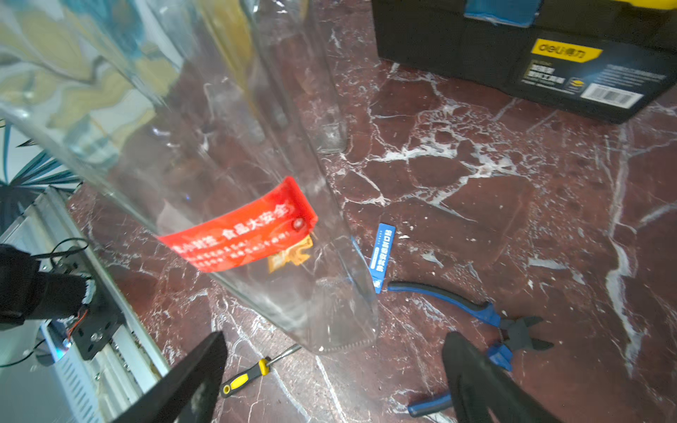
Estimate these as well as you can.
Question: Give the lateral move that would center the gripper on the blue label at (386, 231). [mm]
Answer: From here, 68 mm to the right.

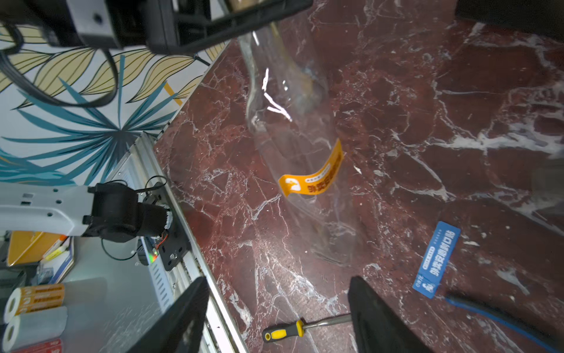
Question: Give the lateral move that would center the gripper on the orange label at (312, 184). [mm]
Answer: From here, 28 mm to the right.

